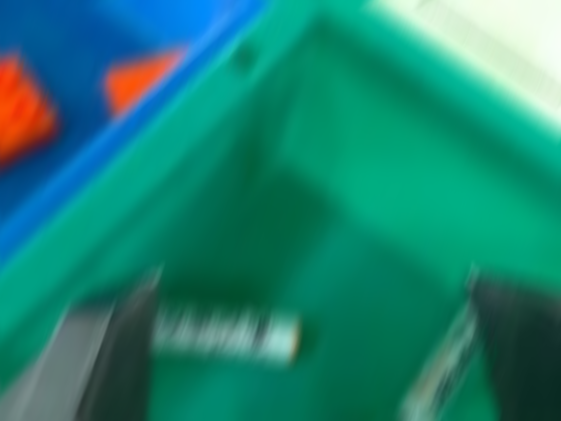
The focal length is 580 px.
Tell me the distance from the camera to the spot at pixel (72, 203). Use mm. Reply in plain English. It's 122 mm away.
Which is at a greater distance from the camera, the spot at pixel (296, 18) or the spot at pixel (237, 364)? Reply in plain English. The farther one is the spot at pixel (237, 364).
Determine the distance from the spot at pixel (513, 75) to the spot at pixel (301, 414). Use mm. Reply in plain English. roughly 165 mm
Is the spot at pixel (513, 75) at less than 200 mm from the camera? no
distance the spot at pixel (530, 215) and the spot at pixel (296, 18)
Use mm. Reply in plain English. Around 80 mm, point to point.
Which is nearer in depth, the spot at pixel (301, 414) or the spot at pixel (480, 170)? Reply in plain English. It's the spot at pixel (480, 170).
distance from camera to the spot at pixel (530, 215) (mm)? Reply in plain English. I'd say 160 mm.
